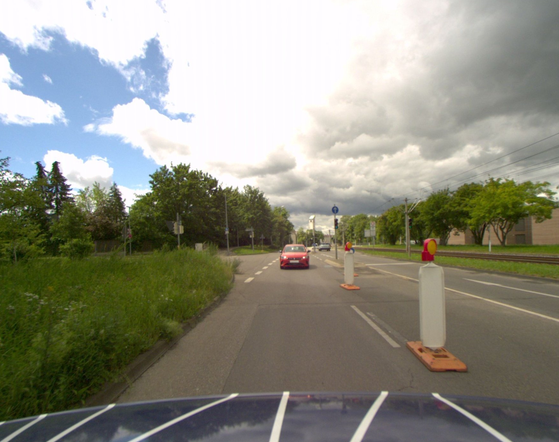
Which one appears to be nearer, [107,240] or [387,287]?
[387,287]

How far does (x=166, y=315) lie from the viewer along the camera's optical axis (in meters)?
4.95

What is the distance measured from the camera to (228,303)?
809cm

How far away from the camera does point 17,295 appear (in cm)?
372

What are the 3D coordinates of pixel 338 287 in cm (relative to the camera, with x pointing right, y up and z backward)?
(205, -232, -983)

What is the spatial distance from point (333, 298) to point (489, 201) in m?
31.3

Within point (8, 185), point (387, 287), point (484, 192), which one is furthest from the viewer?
point (484, 192)

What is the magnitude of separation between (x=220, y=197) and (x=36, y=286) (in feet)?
156

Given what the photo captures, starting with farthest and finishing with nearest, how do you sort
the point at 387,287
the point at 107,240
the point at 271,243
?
the point at 271,243, the point at 107,240, the point at 387,287

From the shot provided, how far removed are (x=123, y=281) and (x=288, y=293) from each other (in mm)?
4615

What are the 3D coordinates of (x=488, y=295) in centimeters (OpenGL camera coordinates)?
(598, -213, -798)

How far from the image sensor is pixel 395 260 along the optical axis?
21.5 m

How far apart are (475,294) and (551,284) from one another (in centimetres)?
348

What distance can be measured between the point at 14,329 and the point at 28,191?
5.07m

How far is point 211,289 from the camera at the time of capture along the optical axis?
808 centimetres

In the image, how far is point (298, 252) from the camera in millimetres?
17901

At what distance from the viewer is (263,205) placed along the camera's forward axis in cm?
5090

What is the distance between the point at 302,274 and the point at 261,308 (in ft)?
22.4

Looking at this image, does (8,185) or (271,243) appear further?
(271,243)

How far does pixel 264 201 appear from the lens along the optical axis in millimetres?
51665

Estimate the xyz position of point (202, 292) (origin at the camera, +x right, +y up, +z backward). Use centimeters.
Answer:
(-206, -194, -774)

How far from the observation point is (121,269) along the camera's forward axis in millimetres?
6659

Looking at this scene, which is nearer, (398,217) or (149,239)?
(149,239)
